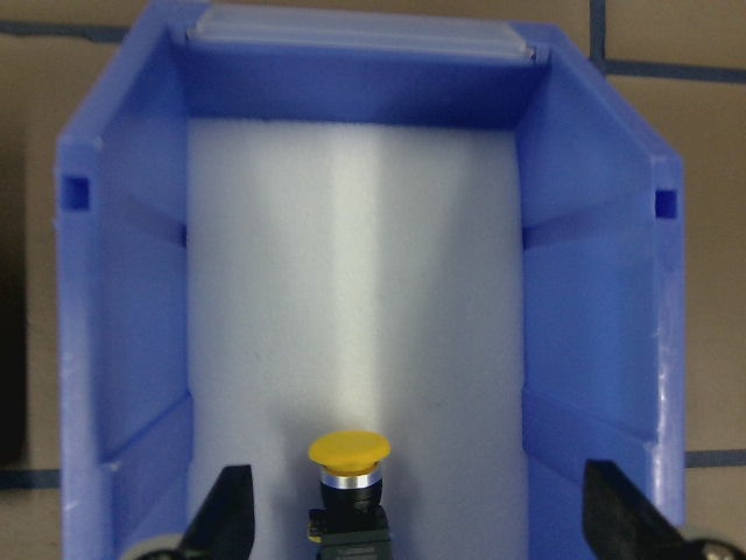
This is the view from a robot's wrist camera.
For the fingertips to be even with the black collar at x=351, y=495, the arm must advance 9 centimeters.
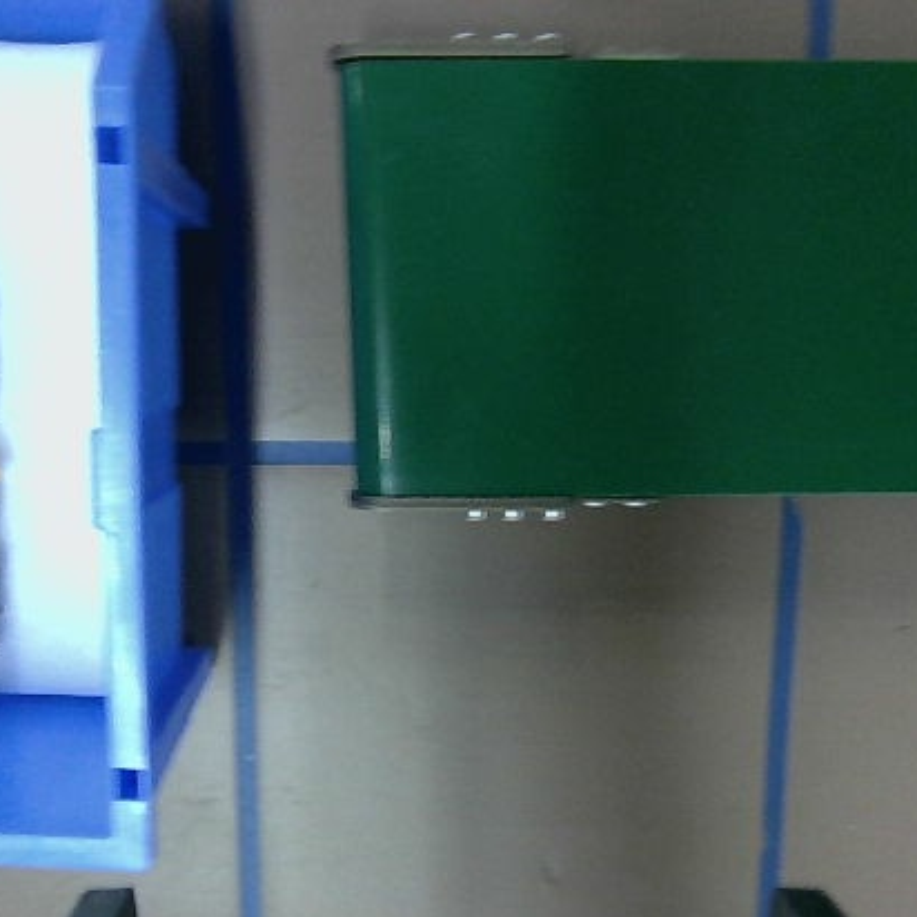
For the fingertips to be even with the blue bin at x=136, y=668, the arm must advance 17 centimeters.
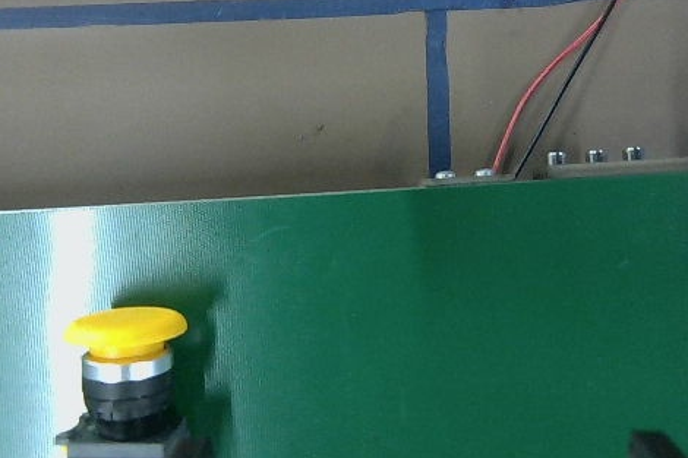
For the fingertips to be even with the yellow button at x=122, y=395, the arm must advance 7 centimeters.
